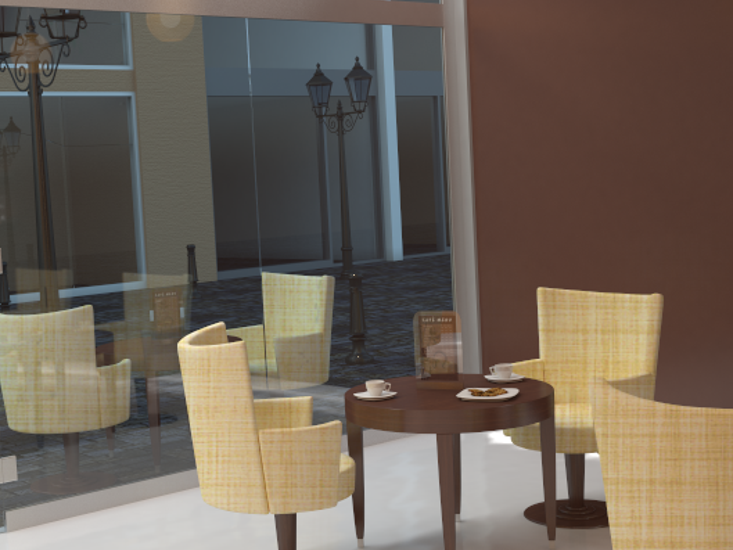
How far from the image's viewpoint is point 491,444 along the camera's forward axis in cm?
730

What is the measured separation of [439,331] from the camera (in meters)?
5.25

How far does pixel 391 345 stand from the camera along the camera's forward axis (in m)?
7.48

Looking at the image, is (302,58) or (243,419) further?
(302,58)

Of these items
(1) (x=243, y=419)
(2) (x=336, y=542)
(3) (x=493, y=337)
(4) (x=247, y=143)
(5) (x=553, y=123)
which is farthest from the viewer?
(3) (x=493, y=337)

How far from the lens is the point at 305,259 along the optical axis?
6995 millimetres

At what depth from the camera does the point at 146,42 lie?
6228 mm

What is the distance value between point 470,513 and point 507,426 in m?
1.10

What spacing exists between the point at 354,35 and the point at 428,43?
62 centimetres

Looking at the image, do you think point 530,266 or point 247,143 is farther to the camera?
point 530,266

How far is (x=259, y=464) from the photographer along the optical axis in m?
4.58

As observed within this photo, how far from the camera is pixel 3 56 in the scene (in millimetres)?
5685

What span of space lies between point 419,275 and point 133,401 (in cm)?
216

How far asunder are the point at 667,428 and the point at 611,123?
4141 millimetres

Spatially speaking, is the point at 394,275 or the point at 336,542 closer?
the point at 336,542

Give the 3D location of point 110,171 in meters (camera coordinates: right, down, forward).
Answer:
(-1.29, -0.52, 6.10)

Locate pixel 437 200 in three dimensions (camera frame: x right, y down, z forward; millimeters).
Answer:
(435, -465, 7720)

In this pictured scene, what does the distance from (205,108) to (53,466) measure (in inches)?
79.9

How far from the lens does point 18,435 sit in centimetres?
578

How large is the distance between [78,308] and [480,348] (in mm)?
2879

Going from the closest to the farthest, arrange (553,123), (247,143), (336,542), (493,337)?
(336,542), (247,143), (553,123), (493,337)

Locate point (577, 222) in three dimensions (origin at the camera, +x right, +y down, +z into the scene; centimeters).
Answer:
(121, -31, 727)

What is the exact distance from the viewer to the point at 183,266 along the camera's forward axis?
642cm
